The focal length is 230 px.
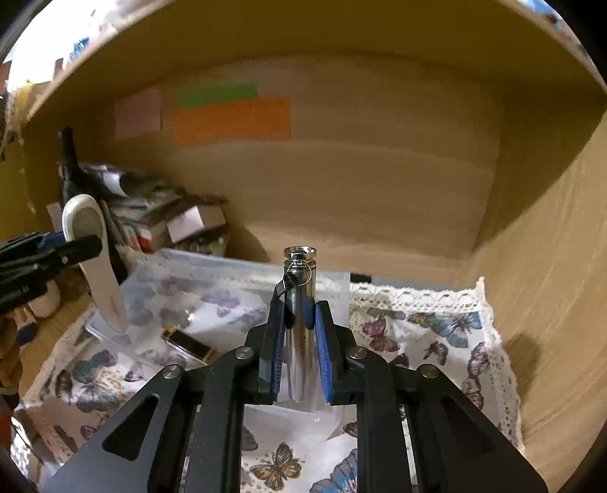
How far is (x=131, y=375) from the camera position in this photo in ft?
0.640

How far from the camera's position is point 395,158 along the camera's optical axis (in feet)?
0.942

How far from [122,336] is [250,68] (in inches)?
16.34

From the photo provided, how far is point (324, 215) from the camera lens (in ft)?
1.178

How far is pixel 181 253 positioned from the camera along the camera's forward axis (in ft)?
0.942

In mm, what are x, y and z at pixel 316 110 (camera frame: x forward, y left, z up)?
(277, -26, 191)

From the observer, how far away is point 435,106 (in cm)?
23.0

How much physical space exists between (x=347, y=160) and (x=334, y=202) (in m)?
0.066

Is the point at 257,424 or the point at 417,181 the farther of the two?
the point at 417,181

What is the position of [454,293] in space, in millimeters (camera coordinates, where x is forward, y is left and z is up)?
(289, -235, -63)

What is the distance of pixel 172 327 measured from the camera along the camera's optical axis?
26.5 centimetres

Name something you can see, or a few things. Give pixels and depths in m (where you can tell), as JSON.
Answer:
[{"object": "upright metal cylinder", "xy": [300, 303], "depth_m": 0.112}, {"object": "clear box", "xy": [213, 281]}]

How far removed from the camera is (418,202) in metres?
0.311

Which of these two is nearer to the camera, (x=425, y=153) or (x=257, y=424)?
(x=257, y=424)

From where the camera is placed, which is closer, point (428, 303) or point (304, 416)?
point (304, 416)

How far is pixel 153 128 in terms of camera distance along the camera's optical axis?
1.085 feet

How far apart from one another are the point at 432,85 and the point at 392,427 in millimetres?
352

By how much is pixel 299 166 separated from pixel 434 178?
7.85 inches
